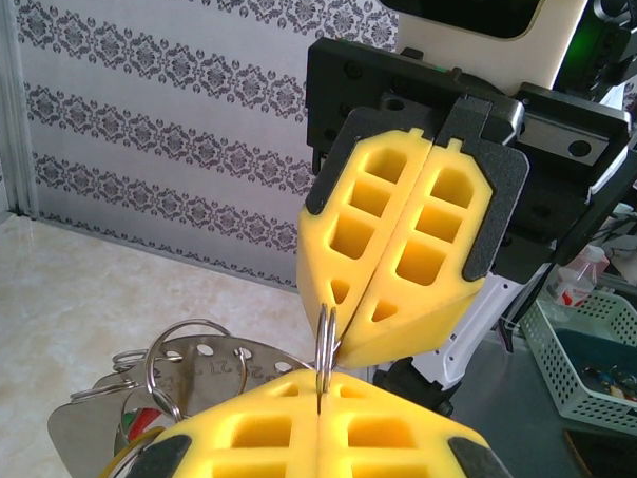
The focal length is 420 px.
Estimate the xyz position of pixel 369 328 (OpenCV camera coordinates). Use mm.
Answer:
(13, 22, 102)

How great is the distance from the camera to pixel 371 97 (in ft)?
0.466

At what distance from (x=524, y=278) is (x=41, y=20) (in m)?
0.816

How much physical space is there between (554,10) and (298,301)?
0.721m

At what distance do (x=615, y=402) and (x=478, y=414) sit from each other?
21.8cm

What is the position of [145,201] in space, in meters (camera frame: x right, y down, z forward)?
(-0.346, -0.076, 0.823)

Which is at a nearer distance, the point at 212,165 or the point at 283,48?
the point at 283,48

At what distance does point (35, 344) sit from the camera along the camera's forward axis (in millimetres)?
574

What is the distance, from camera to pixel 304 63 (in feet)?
2.164

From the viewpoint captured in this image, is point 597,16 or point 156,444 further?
point 597,16

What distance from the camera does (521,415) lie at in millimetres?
698

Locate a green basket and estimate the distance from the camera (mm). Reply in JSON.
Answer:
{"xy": [597, 354], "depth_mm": 830}

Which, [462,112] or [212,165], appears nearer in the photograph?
[462,112]

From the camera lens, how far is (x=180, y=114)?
0.723 m

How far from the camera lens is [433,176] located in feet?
0.378

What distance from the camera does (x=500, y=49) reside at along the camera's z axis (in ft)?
0.406

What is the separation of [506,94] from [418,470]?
4.79 inches

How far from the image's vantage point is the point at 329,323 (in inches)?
3.92
